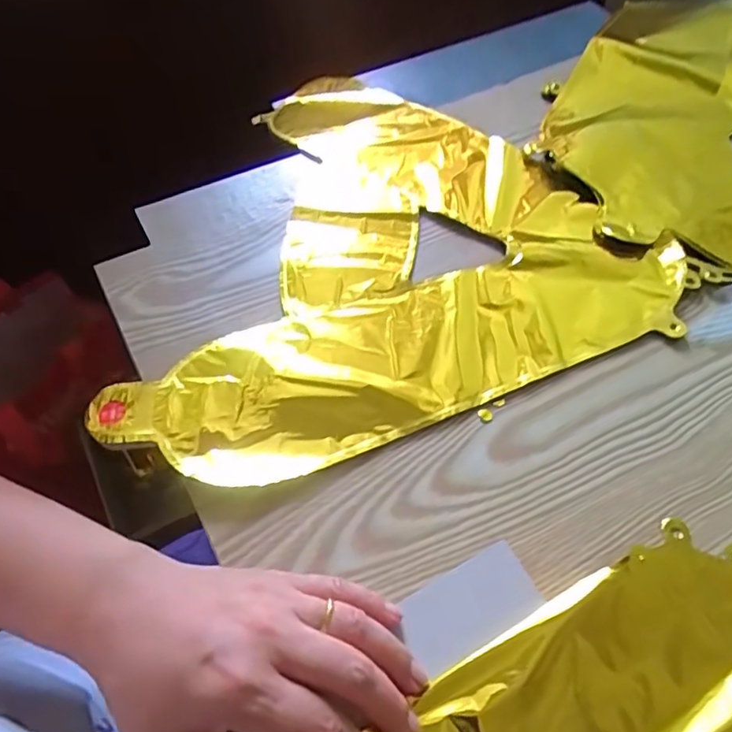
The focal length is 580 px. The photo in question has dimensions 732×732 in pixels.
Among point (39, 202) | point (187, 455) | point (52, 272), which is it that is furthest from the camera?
point (52, 272)

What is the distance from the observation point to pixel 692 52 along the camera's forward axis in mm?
592

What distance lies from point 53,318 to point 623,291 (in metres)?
0.816

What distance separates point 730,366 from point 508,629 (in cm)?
23.8

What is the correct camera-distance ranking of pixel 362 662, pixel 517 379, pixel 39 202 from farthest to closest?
pixel 39 202
pixel 517 379
pixel 362 662

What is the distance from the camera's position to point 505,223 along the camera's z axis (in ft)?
1.503

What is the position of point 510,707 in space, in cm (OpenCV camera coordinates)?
(6.7, 15.8, 26.5)

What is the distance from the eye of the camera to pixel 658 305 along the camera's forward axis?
1.322 feet

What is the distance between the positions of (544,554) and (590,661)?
0.055m

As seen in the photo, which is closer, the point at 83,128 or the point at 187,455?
the point at 187,455

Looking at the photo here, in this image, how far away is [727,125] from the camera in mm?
527

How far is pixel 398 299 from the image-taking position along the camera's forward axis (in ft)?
1.331

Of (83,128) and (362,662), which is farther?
(83,128)

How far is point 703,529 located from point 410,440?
17.1 cm

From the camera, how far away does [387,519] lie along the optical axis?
32.0cm

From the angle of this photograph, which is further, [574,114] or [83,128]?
[83,128]

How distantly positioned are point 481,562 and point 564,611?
4.7 cm

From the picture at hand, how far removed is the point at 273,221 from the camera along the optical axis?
44.7 centimetres

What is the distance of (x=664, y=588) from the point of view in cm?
29.9

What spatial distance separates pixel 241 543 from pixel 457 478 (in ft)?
0.412

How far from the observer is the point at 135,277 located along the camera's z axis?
419mm

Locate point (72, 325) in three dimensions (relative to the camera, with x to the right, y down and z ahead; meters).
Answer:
(-0.447, -0.061, 0.887)

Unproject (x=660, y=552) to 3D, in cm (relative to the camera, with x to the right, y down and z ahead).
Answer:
(16.0, 10.2, 31.1)
